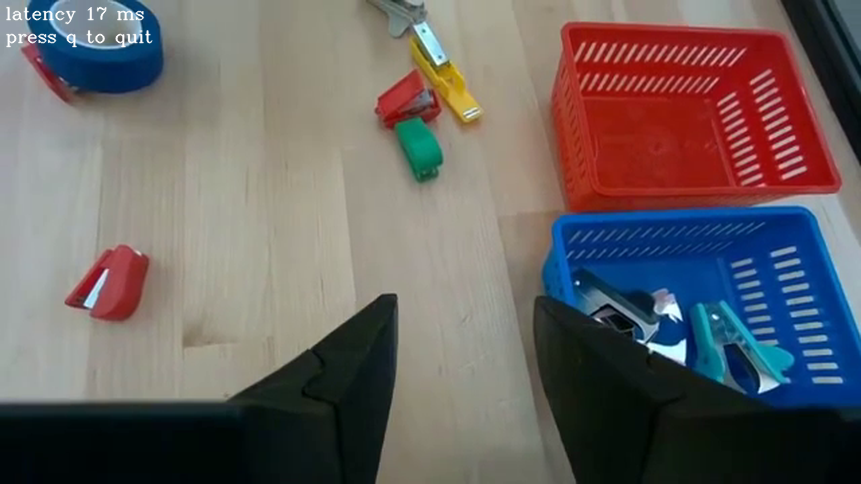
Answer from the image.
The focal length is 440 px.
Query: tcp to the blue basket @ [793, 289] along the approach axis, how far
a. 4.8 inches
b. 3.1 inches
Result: a. 4.8 inches
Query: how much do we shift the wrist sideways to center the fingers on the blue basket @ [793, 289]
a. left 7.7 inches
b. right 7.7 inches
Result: b. right 7.7 inches
